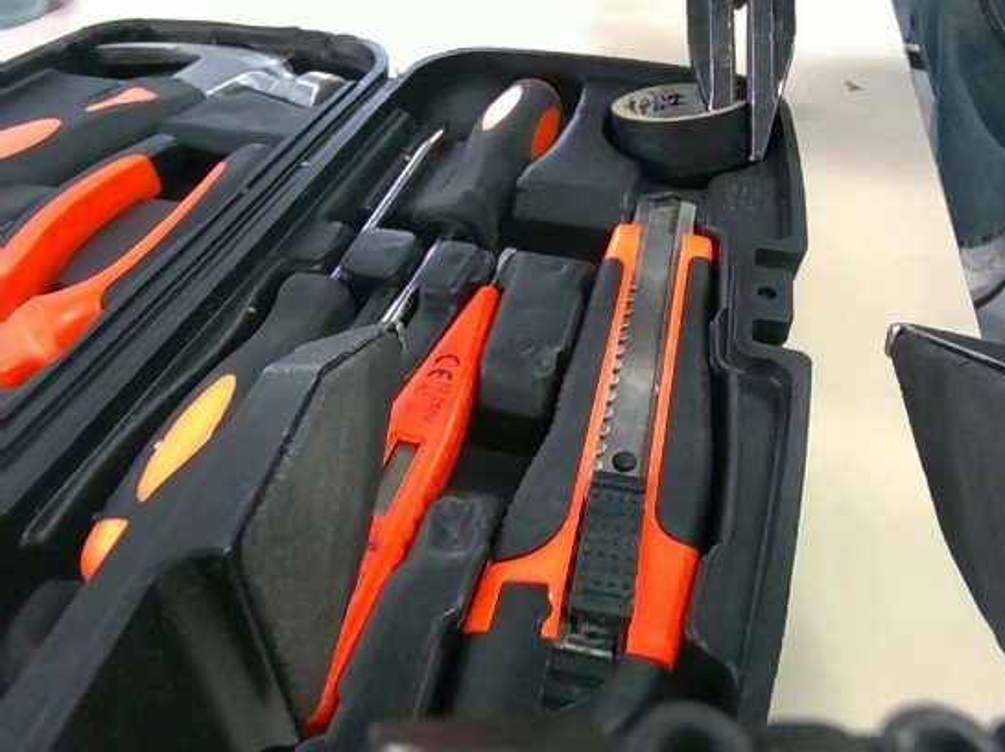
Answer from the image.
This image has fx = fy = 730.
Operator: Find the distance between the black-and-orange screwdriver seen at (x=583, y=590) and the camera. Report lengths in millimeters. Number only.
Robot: 126
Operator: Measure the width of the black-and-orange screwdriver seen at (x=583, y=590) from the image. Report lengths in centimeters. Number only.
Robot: 3.5
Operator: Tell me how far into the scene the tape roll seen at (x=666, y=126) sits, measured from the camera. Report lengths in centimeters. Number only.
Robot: 22.4
